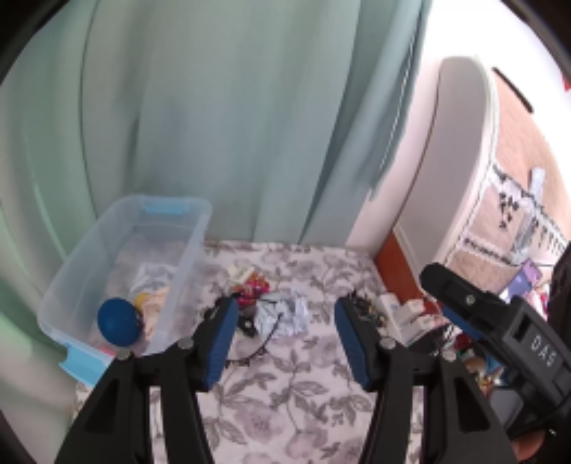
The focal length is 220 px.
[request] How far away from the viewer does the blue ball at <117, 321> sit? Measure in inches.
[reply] About 10.2 in.
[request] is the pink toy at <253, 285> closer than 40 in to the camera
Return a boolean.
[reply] True
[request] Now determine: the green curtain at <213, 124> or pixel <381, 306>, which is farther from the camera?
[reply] Pixel <381, 306>.
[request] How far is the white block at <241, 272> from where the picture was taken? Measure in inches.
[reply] About 17.3 in.
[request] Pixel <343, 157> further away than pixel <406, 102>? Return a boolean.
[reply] True
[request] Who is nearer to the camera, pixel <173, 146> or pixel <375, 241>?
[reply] Pixel <173, 146>.
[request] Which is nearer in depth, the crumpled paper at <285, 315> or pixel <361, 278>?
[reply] The crumpled paper at <285, 315>.
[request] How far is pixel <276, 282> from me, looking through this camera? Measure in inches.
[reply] About 18.2 in.
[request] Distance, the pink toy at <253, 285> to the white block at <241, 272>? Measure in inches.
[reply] About 1.7 in.
